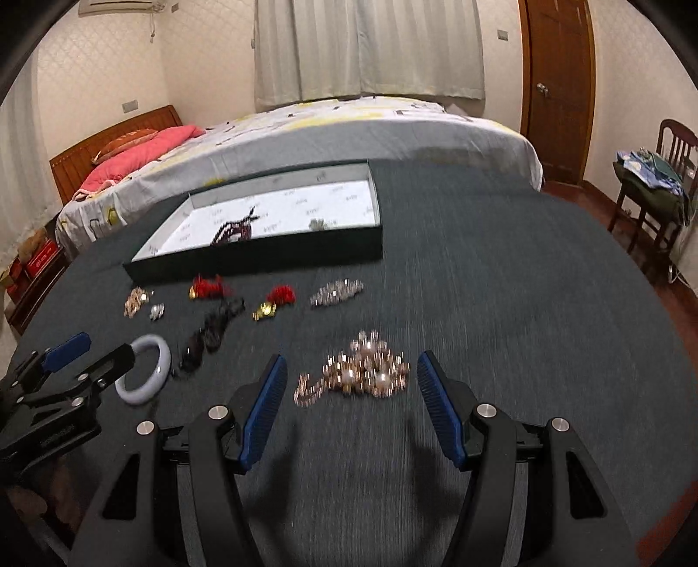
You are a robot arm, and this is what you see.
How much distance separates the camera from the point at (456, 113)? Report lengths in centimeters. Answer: Seen from the camera, the point at (456, 113) lies at a depth of 154.1cm.
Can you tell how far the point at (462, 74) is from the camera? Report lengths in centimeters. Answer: The depth of the point at (462, 74) is 127.9cm.
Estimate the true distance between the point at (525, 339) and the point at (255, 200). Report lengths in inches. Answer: The Euclidean distance from the point at (525, 339) to the point at (255, 200) measures 16.0in.
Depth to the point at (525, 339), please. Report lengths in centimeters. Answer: Looking through the camera, the point at (525, 339) is about 16.7cm away.
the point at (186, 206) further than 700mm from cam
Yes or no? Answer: No.
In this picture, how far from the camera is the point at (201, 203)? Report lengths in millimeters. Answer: The point at (201, 203) has a depth from the camera of 411mm.
